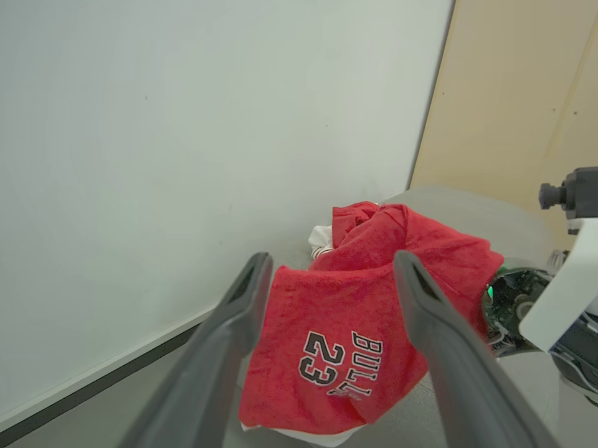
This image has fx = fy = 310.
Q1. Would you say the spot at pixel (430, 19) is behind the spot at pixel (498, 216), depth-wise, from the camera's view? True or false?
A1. True.

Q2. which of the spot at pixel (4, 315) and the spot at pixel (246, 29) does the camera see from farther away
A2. The spot at pixel (246, 29).

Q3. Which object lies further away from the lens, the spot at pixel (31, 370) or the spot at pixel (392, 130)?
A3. The spot at pixel (392, 130).

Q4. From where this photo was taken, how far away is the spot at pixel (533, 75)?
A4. 1086 mm.

